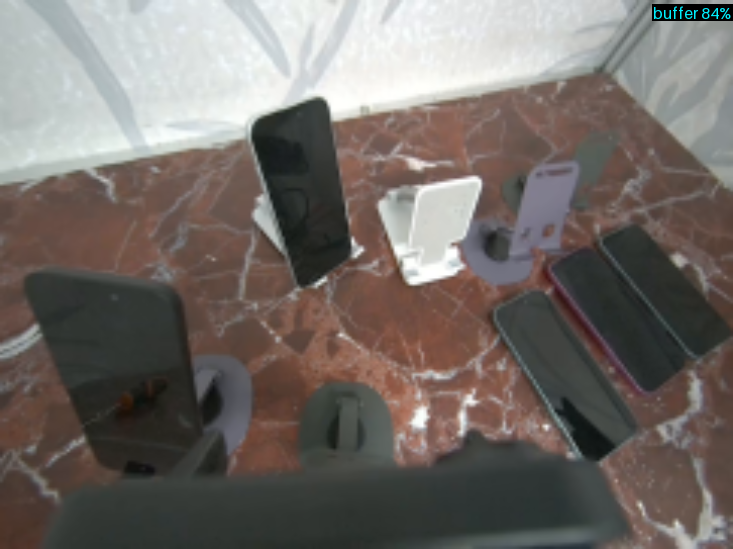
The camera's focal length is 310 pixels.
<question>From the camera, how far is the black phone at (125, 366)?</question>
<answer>6.1 in.</answer>
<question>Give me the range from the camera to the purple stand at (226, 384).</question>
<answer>The depth is 10.6 in.</answer>
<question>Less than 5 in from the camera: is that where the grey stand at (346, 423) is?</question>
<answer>nope</answer>
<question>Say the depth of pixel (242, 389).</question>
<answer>10.6 in, roughly.</answer>
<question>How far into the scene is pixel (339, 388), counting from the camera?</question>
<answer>Roughly 11.1 in.</answer>
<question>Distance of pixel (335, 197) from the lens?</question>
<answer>Its depth is about 11.0 in.</answer>
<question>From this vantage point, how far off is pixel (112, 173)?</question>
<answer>Roughly 13.7 in.</answer>
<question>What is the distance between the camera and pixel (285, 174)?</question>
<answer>9.3 in.</answer>
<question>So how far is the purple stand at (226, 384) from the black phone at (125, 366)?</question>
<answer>It's about 4.9 in.</answer>
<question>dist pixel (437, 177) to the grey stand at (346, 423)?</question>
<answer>About 12.0 in, straight-line.</answer>
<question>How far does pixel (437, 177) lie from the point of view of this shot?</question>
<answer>It's 16.3 in away.</answer>
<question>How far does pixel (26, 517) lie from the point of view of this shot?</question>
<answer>About 8.4 in.</answer>
